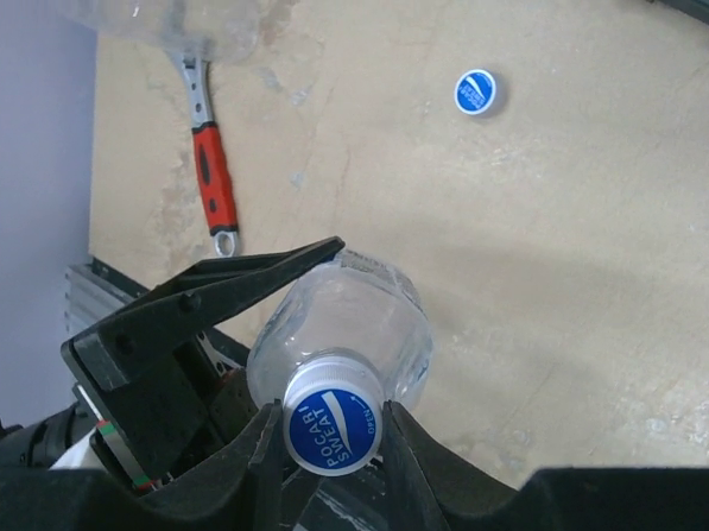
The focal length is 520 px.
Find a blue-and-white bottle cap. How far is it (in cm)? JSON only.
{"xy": [475, 92], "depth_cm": 33.8}
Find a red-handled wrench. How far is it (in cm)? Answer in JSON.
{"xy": [191, 65], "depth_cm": 50.2}
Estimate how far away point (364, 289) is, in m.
0.192
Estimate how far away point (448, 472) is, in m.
0.089
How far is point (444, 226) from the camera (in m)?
0.384
